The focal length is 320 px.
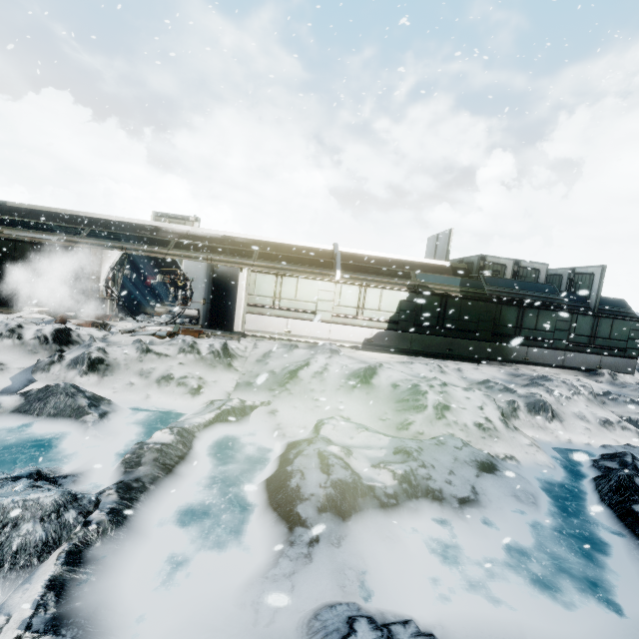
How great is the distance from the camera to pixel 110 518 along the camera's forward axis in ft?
13.5

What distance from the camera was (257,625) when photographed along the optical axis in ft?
10.7

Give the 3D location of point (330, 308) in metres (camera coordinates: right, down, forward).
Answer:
(0.49, -0.49, 13.66)

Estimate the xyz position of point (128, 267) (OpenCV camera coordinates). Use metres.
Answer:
(-12.55, -3.44, 20.97)

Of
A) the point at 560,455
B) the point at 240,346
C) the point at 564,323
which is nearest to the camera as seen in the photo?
the point at 560,455

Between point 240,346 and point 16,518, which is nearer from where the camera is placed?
point 16,518

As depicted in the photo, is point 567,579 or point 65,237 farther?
point 65,237

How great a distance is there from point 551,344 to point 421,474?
40.3ft

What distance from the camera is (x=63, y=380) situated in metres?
8.27

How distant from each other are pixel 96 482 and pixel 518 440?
30.1ft

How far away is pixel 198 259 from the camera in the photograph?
13.5 metres

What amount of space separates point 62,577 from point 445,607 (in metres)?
4.29

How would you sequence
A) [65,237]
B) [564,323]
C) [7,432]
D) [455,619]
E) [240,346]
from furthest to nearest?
[564,323] → [65,237] → [240,346] → [7,432] → [455,619]

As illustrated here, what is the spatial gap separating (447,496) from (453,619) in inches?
81.6

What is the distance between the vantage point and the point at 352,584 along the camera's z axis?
3.80 m

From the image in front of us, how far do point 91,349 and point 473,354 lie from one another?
1430cm

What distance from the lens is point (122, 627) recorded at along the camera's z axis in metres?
3.15

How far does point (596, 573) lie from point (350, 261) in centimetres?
1309

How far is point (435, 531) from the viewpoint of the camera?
5027mm

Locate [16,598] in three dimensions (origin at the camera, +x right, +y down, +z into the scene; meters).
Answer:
(-2.92, 2.69, 3.08)

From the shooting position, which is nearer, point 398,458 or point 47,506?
point 47,506

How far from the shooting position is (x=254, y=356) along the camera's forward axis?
461 inches

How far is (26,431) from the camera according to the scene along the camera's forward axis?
6387 millimetres
